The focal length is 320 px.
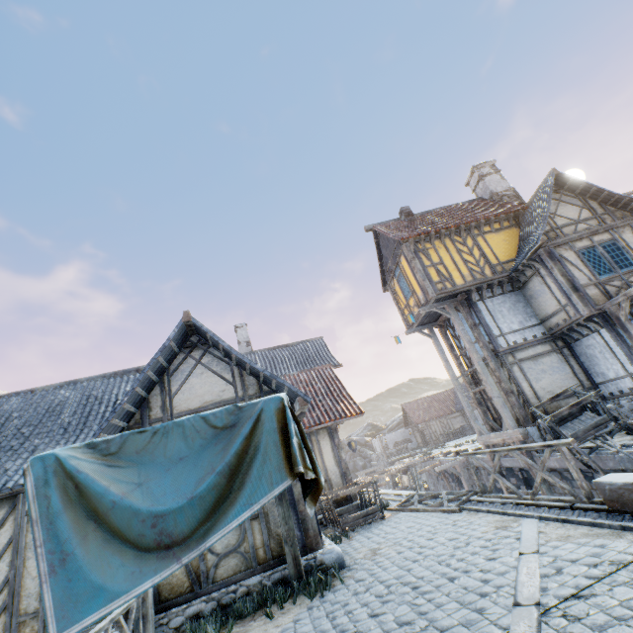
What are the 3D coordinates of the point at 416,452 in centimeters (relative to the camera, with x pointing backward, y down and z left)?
(-3784, 1626, -1200)

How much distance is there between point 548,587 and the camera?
146 inches

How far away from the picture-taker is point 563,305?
12.3 metres

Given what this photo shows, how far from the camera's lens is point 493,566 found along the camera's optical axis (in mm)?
4625

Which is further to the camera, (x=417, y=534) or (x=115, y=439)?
(x=417, y=534)

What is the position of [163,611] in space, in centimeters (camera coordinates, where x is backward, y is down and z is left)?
(-597, 557, 288)

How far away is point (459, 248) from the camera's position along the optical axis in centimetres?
1474

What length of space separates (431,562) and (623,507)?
3.01 m

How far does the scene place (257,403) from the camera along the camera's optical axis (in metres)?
4.58

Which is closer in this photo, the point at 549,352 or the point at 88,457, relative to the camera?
the point at 88,457

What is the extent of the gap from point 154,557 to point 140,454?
3.89 feet

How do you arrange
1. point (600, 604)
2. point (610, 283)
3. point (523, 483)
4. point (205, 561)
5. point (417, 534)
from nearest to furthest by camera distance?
point (600, 604), point (205, 561), point (417, 534), point (610, 283), point (523, 483)

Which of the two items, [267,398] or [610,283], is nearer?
[267,398]

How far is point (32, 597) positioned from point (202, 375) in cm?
515

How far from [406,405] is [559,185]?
34.5 meters

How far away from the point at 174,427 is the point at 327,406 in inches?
384

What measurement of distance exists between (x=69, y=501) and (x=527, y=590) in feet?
18.0

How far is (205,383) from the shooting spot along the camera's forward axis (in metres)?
8.33

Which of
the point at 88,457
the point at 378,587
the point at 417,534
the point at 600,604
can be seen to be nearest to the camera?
the point at 600,604

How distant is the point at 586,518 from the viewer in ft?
16.9

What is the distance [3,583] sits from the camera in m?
6.15

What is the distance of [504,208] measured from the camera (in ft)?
51.9

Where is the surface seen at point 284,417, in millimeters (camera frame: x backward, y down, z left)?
(-4461, 1429, 453)
